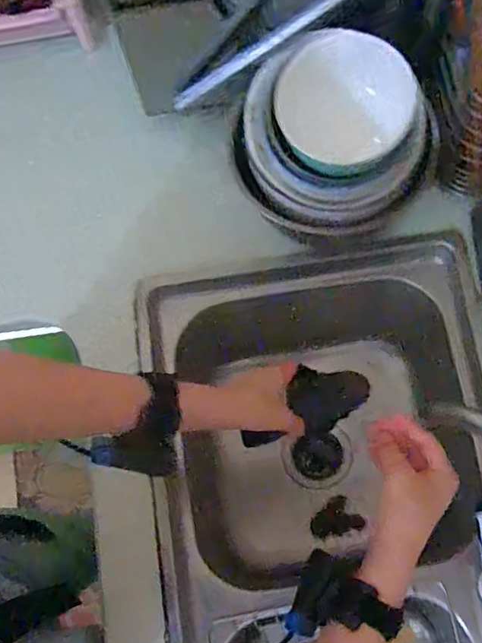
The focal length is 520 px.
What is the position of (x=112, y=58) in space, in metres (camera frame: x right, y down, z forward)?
(-0.175, -0.347, 0.915)

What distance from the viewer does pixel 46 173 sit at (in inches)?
39.73

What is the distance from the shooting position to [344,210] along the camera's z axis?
637 mm

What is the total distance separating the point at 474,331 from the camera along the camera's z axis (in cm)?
66.8

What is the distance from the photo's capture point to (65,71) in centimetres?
92.9

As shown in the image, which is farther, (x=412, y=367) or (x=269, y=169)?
(x=412, y=367)

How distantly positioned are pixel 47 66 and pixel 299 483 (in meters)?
0.718

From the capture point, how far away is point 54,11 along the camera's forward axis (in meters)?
0.849

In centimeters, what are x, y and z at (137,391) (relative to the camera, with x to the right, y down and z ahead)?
(-8.1, 6.7, 43.4)

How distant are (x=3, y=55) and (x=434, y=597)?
3.072ft

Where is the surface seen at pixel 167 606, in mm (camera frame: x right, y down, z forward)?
(-85, 342, 559)

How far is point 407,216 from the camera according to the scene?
0.699 metres

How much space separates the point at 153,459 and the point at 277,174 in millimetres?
363

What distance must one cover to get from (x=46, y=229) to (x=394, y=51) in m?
0.640

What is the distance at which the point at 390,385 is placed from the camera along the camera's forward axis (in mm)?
782

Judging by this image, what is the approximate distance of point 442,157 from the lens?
66.9cm

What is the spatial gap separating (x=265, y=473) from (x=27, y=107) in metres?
0.670

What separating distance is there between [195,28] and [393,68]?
0.409 metres

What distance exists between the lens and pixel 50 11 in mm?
852
